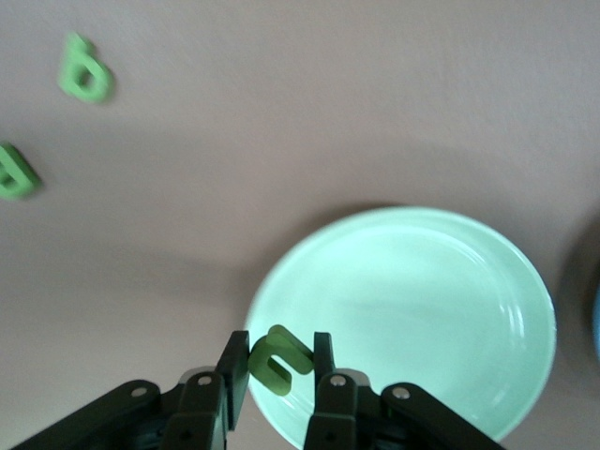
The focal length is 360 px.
If I drag the small green letter at (x=84, y=79) straight toward the green n-shaped letter at (x=279, y=342), which way does it move in the image, left or right?
right

Would the centre of the photo get closer to the small green letter at (x=84, y=79) if the small green letter at (x=84, y=79) were nudged slightly rightward?
yes

